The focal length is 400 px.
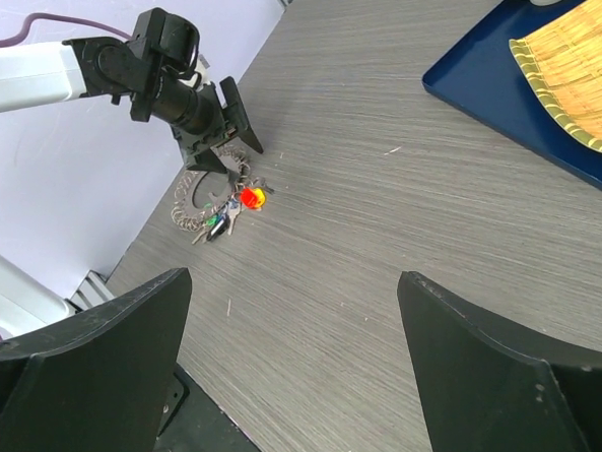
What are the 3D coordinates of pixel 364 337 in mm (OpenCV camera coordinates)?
(65, 114, 403)

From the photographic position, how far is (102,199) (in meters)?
0.749

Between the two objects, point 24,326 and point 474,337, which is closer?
point 474,337

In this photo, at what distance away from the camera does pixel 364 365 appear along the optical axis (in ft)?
1.278

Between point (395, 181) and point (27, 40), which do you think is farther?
point (27, 40)

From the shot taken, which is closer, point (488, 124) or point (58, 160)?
point (488, 124)

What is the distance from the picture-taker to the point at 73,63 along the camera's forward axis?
15.82 inches

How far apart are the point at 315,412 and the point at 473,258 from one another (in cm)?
21.8

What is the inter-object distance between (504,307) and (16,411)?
36.5 cm

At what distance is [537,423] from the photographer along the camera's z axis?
0.063m

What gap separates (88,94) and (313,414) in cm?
40.7

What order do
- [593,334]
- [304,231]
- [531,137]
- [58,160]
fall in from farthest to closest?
[58,160], [304,231], [531,137], [593,334]

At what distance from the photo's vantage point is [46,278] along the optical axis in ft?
2.389

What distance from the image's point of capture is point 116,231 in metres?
0.785

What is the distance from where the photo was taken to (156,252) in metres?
0.681

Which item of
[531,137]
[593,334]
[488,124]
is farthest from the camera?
[488,124]

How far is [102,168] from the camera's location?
2.401 feet

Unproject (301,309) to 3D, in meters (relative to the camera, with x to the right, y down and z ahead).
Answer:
(0.000, 0.097, 0.463)

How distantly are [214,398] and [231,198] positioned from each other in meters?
0.297

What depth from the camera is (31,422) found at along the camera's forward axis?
6.3 cm

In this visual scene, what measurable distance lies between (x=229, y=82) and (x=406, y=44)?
26.5 cm

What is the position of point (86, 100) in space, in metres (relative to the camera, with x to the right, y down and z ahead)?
(-0.371, -0.218, 0.683)

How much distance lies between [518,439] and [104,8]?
0.809 meters
